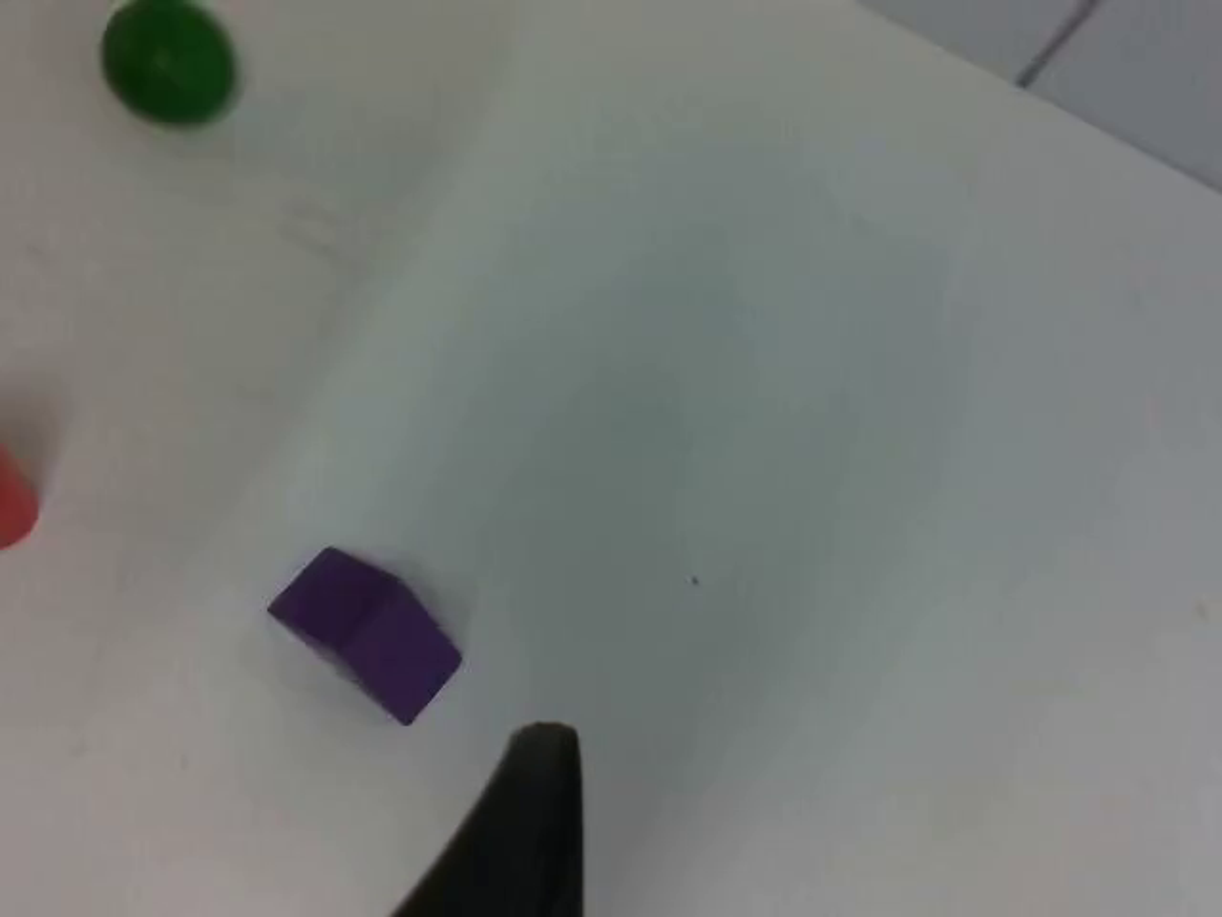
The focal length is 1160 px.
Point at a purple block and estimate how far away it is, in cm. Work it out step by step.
Position in the image: (346, 606)
Edges: (304, 572), (441, 685)
Apparent size = sqrt((441 - 304)**2 + (685 - 572)**2) = 178 px
Actual size ~ 5.7 cm
Depth = focal length * actual size / apparent size = 1160 * 5.7 / 178 = 37.1 cm
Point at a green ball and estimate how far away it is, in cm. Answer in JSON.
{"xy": [167, 56], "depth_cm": 39.8}
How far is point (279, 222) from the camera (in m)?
0.425
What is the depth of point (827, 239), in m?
0.484
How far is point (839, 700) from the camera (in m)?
0.413
